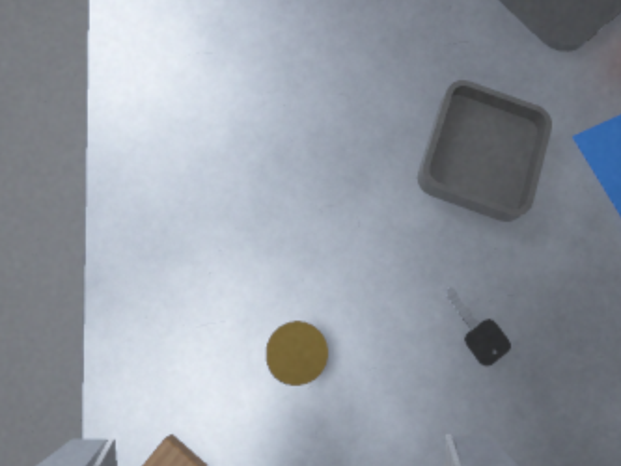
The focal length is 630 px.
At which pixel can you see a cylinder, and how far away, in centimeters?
(297, 353), 40.8 centimeters

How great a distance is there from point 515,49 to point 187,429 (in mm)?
400

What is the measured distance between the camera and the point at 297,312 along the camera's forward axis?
1.516 feet

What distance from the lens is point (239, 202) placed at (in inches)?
18.83

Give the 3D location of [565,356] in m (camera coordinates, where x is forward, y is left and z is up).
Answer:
(0.467, -0.189, -0.091)

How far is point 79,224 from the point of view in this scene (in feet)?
3.890

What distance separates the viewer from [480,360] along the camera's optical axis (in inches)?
18.06

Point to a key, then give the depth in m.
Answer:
(480, 334), 0.463 m

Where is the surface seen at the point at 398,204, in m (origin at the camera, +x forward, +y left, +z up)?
(0.486, -0.068, 0.023)

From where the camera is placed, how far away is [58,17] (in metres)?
1.281

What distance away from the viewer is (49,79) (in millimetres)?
1248

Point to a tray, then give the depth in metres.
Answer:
(485, 151), 0.498 metres

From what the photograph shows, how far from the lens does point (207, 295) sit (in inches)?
18.14

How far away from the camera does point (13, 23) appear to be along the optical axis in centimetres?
127.2
